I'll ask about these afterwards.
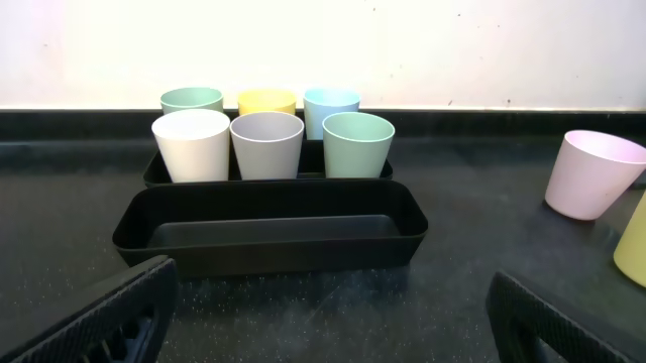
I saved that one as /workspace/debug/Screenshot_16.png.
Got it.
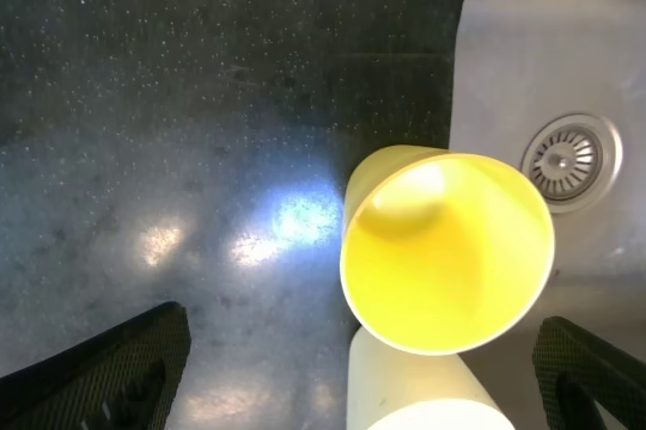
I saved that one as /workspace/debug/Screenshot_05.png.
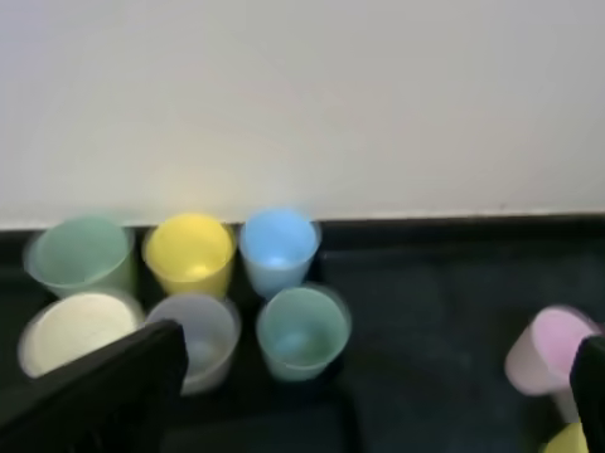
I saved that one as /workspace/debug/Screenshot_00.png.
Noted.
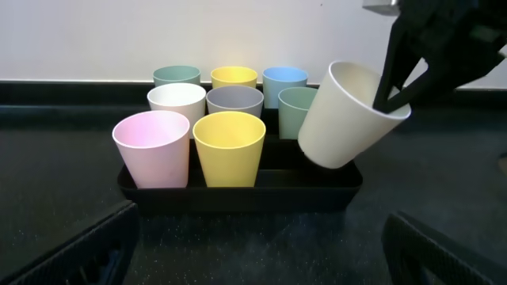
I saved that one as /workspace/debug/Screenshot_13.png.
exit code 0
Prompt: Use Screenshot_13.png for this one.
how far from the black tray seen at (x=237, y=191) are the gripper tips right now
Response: The gap from the gripper tips to the black tray seen at (x=237, y=191) is around 16.2 cm.

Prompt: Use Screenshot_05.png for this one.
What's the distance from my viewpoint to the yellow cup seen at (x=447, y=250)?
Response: The camera's distance to the yellow cup seen at (x=447, y=250) comes out to 19.3 cm.

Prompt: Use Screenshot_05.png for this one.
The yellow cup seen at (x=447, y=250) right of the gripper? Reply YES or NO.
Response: YES

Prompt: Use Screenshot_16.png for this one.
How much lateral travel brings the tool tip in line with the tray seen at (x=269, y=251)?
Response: The horizontal offset in the image from the tool tip to the tray seen at (x=269, y=251) is 4.6 cm to the left.

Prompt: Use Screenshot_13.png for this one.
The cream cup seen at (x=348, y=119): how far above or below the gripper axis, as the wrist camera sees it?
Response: To bring the jaws onto the cream cup seen at (x=348, y=119) vertically in the wrist view, the gripper should travel 0.4 cm up.

